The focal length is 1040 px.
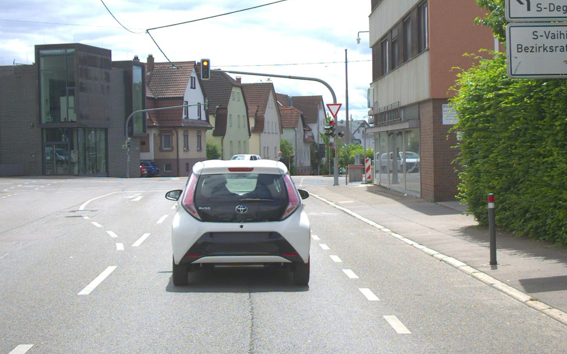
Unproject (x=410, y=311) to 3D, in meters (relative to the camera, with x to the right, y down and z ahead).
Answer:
(1.24, 1.31, 10.17)

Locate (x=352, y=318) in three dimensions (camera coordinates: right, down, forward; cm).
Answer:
(65, 133, 981)

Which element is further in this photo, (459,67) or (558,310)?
(459,67)

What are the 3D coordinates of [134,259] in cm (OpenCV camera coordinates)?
(-221, 121, 1538)

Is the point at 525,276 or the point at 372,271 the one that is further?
the point at 372,271

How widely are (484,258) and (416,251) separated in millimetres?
2241

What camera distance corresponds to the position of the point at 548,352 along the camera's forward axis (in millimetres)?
8150

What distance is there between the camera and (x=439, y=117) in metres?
30.5

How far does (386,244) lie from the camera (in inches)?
708

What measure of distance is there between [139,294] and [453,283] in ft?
12.3

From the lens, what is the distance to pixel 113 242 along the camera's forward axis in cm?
1841

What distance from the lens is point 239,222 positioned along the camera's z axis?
11.4 meters

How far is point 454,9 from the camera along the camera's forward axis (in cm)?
2986

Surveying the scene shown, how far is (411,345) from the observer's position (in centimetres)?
830

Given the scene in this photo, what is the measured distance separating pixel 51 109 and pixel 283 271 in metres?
68.1

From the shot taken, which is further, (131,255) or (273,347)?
(131,255)

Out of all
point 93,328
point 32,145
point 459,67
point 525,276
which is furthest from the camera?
point 32,145

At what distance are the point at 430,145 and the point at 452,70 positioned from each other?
343cm

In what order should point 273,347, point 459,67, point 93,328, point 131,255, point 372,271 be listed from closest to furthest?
1. point 273,347
2. point 93,328
3. point 372,271
4. point 131,255
5. point 459,67

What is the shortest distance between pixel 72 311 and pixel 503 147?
10159mm

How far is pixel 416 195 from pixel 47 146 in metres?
49.7

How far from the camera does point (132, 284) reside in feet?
40.5

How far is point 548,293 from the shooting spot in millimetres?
11213
